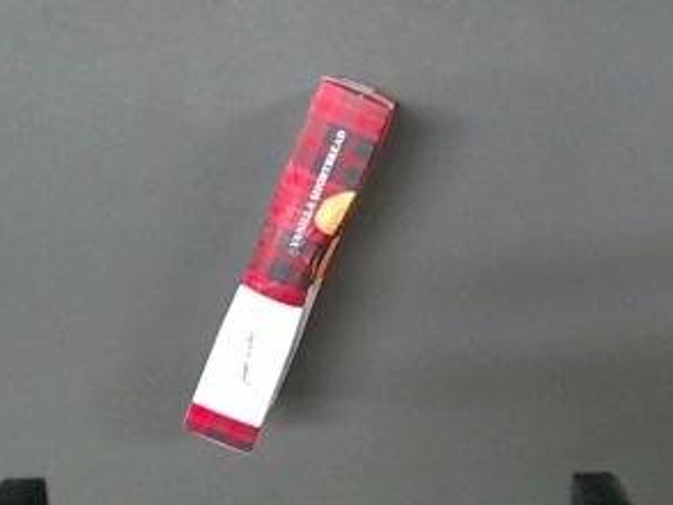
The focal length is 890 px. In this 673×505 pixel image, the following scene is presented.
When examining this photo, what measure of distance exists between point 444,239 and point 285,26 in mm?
165

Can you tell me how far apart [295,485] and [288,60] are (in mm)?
276

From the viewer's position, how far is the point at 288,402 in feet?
1.956

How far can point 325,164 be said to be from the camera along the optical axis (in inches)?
18.76

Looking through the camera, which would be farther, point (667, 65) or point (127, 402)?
point (127, 402)

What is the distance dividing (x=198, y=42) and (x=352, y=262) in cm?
16.8

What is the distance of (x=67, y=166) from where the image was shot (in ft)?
1.852

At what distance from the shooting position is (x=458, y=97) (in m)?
0.541

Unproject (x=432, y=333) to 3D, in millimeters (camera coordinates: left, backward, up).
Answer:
(-62, -571, -51)

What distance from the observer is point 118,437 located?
601 millimetres

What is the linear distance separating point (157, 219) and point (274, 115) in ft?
0.328

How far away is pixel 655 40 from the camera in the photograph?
52.6 centimetres

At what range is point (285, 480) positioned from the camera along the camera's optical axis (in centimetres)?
59.7

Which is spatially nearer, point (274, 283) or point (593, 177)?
point (274, 283)

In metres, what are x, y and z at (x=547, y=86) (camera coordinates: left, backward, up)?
(-0.129, -0.535, 0.102)

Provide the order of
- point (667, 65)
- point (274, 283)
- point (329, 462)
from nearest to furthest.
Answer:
point (274, 283), point (667, 65), point (329, 462)

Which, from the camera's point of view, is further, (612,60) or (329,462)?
(329,462)

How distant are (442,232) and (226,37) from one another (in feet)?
0.592

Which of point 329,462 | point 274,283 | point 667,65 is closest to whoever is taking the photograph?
point 274,283

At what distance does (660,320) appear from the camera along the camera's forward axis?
560 mm

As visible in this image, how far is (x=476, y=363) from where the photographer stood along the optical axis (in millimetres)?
575

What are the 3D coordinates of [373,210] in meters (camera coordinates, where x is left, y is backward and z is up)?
(-0.024, -0.564, 0.028)

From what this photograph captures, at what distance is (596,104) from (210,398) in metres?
0.288
